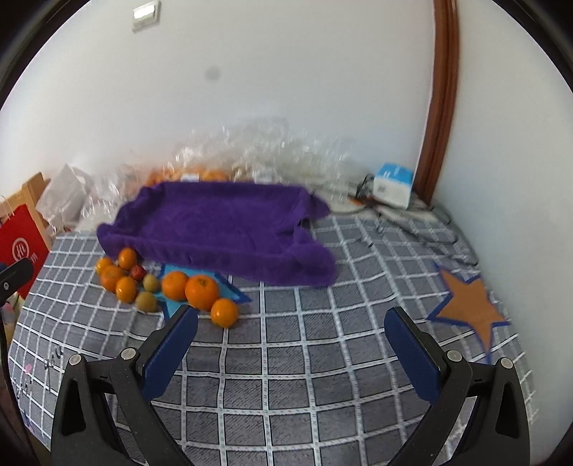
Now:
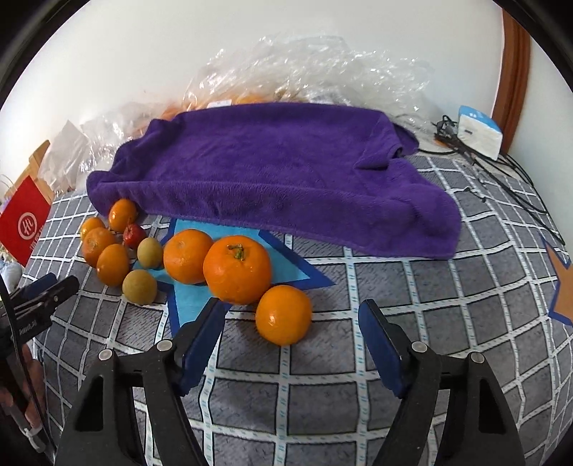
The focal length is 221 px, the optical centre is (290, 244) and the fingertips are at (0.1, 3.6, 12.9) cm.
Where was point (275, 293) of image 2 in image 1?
[220, 301]
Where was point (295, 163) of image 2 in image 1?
[238, 231]
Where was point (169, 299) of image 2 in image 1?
[163, 309]
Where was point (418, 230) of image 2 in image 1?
[301, 271]
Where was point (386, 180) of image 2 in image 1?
[290, 241]
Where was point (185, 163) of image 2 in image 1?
[168, 227]
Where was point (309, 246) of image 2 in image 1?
[241, 281]
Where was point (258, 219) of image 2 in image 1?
[214, 267]
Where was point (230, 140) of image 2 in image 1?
[198, 209]
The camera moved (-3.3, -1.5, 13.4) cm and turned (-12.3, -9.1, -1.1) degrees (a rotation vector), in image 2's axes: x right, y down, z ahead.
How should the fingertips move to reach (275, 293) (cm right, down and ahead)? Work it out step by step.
Match in image 1: (220, 301)
Lens distortion: too large to triangulate
Depth by eye: about 11.5 cm
Right of the camera = (x - centre x) * depth / focal length = (275 - 290) * 11.5 / 221 = -0.8 cm
Down from the camera = (y - centre y) * depth / focal length = (293 - 244) * 11.5 / 221 = 2.5 cm
From the fingertips = (right, down, depth) - fingertips = (-0.8, 2.5, 11.5) - (0.1, 3.6, 12.9) = (-0.9, -1.1, -1.4) cm
Between the fingers? maybe
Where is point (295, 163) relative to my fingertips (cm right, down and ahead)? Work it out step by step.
Match in image 1: (238, 231)
Lens distortion: too large to triangulate
Depth by eye: about 22.1 cm
Right of the camera: about 0.5 cm
Down from the camera: about -8.4 cm
From the fingertips = (right, down, depth) - fingertips = (0.5, -8.4, 22.1) - (0.1, 3.6, 12.9) = (0.4, -12.0, 9.2) cm
Between the fingers? no
